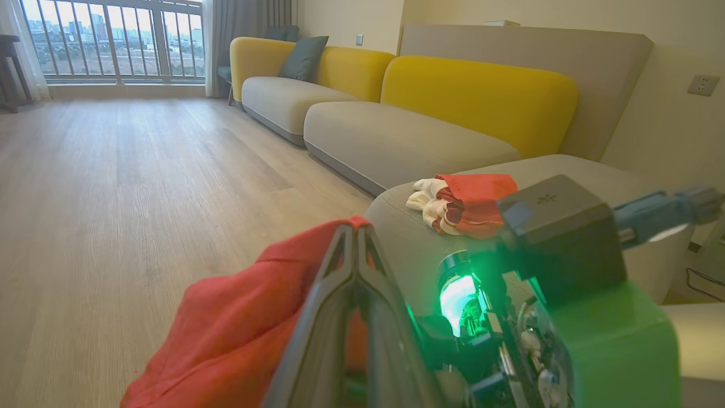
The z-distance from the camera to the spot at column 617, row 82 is 140.6 centimeters.
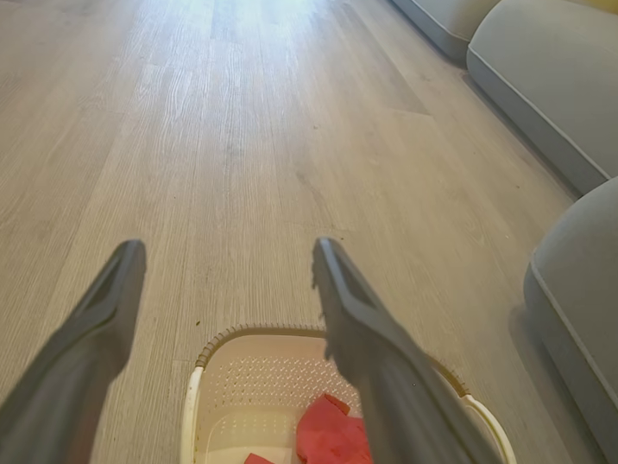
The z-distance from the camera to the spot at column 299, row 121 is 116.3 centimeters.
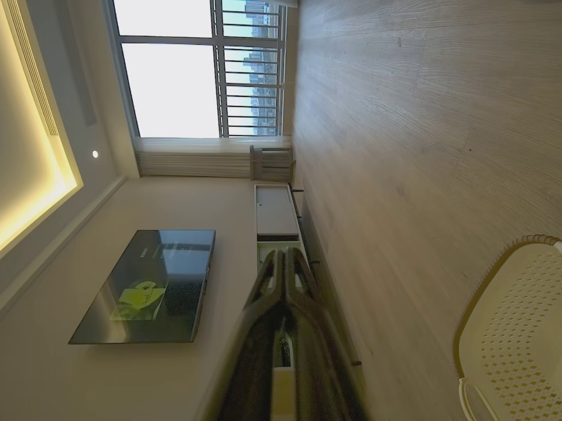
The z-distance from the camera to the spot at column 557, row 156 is 46.3 centimeters.
